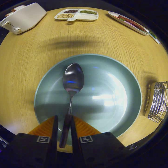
What distance separates the metal spoon at (73, 80) from the camera? roughly 14 centimetres
What's the range from the camera to the pale green plate at (123, 77)? roughly 14 centimetres
depth from camera for point (25, 77) roughly 16 centimetres
please estimate depth for point (76, 108) roughly 14 centimetres
I need to know which of point (58, 43) and point (108, 66) is farther from the camera. point (58, 43)
